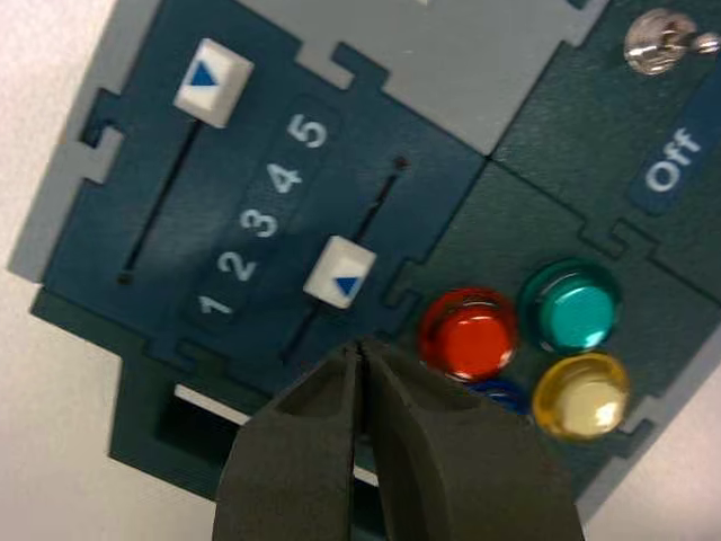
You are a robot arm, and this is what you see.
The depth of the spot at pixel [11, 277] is 8.7 in.
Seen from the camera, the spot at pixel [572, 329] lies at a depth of 6.1 in.
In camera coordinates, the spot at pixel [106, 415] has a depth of 9.7 in.
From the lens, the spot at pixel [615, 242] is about 6.2 in away.
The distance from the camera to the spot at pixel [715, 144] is 6.1 in.
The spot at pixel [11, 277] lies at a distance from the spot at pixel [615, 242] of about 10.1 in.
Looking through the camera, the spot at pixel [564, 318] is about 6.1 in away.
